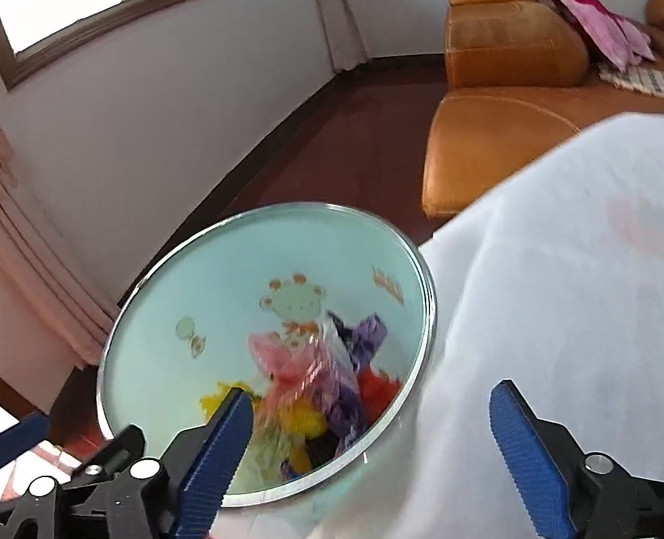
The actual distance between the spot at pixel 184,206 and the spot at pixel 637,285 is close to one thousand four hundred twenty-two millimetres.
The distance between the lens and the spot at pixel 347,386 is two hundred eighty-one millimetres.
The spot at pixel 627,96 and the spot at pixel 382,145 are one thousand eighty-six millimetres apart.
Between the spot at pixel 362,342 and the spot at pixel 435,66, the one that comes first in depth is the spot at pixel 362,342.
